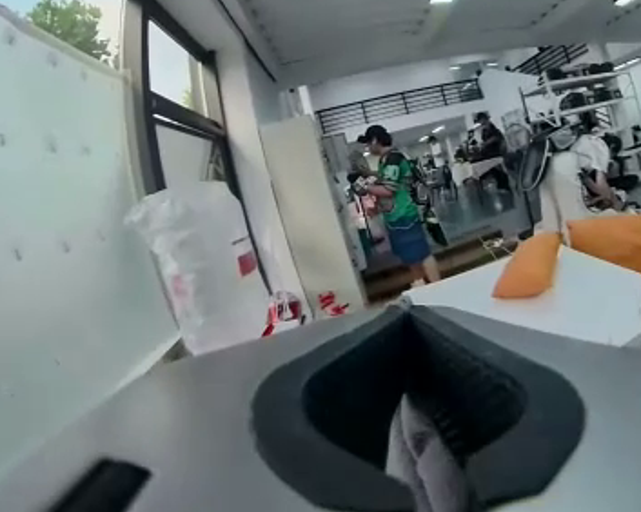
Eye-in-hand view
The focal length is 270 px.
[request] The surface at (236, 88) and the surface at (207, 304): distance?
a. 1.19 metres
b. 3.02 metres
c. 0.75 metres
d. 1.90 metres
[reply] d.
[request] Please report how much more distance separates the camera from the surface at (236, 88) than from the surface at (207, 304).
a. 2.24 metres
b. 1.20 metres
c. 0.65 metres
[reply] b.
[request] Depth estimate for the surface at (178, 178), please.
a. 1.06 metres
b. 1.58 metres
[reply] b.
